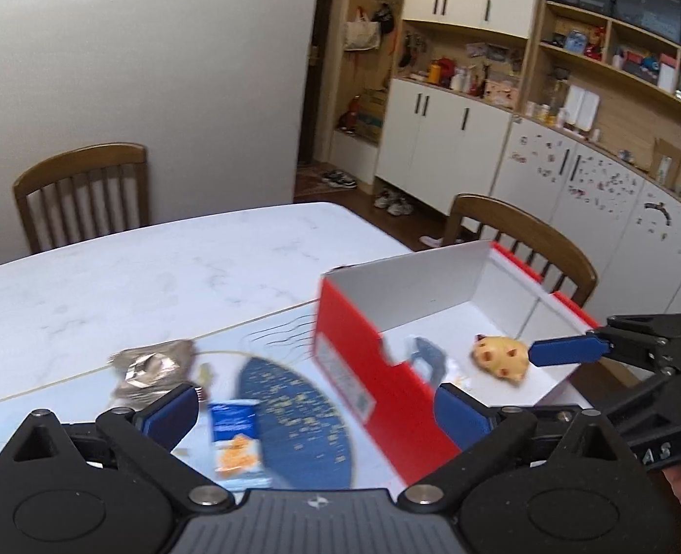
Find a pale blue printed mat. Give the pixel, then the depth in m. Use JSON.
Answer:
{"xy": [291, 414], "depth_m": 0.336}

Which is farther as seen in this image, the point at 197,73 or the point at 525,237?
the point at 197,73

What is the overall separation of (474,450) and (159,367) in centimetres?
30.0

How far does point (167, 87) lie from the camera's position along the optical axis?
0.963 metres

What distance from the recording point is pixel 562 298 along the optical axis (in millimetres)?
400

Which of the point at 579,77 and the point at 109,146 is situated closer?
the point at 109,146

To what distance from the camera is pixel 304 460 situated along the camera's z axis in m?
0.296

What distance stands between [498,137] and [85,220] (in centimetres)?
206.3

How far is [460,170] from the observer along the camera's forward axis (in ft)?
7.079

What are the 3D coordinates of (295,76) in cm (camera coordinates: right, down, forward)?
(-15.7, -74.9, 121.1)

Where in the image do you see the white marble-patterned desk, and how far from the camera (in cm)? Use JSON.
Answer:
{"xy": [124, 286], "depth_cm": 44.4}

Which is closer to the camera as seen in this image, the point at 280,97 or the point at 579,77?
the point at 280,97

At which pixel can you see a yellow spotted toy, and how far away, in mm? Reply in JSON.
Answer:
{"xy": [499, 357], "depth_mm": 398}

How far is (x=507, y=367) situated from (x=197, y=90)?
1.170m

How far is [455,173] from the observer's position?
219.4 cm

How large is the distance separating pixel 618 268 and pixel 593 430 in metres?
1.937

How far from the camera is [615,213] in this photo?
142.5cm

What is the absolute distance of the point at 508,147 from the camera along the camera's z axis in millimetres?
1849

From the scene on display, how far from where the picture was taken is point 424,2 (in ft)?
6.296

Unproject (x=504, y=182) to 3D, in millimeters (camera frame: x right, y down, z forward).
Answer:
(954, -557, 1931)
